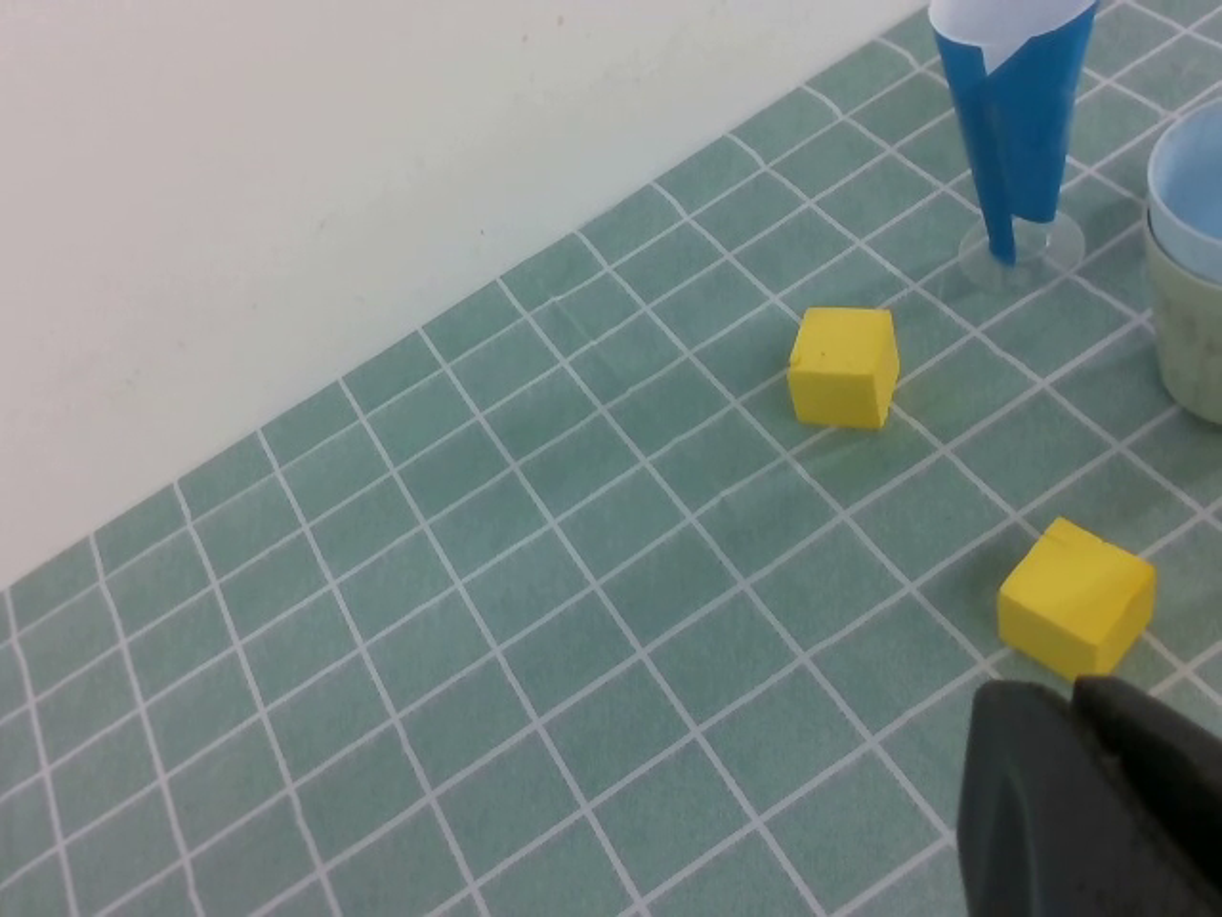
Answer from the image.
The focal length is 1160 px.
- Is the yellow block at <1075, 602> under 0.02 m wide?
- No
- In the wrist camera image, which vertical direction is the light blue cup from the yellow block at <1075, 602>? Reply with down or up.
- Up
